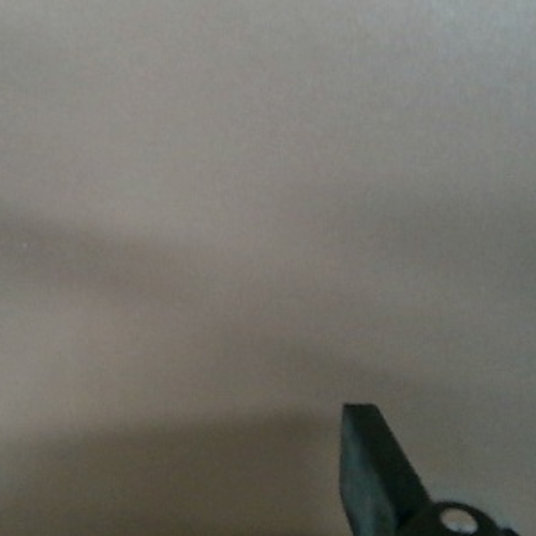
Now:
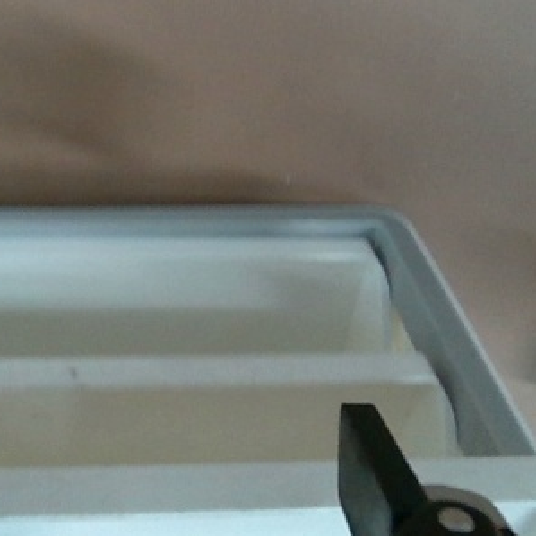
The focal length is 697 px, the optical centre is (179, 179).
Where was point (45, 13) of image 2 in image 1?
[136, 423]
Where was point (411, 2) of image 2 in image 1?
[429, 380]
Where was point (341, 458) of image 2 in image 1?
on the gripper
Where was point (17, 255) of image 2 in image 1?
out of view
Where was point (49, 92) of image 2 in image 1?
[142, 484]
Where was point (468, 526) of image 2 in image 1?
on the gripper
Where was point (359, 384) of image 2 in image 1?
out of view
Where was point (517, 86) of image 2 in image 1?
out of view
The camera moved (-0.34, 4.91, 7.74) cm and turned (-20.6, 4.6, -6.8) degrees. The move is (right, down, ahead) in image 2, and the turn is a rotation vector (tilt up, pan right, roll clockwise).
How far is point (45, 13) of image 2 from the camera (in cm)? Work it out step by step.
Match in image 1: (136, 423)
Lens distortion: small
Corrected for the turn = (136, 423) rotated by (20.6, -4.6, 6.8) degrees = (70, 155)
Shift in y = 155 − 13 = 142 px
Pixels from centre = 155 − 179 = -24 px
Depth = (focal length × move down − pixels from centre × move ahead) / shift = (697 × 4.91 − (-24) × 7.74) / 142 = (3422.27 − (-185.76)) / 142 = 3608.03 / 142 = 25.4 cm
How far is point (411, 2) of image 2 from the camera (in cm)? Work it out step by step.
Match in image 1: (429, 380)
Lens distortion: small
Corrected for the turn = (429, 380) rotated by (20.6, -4.6, 6.8) degrees = (349, 146)
Shift in y = 146 − 2 = 144 px
Pixels from centre = 146 − 179 = -33 px
Depth = (focal length × move down − pixels from centre × move ahead) / shift = (697 × 4.91 − (-33) × 7.74) / 144 = (3422.27 − (-255.42)) / 144 = 3677.69 / 144 = 25.5 cm
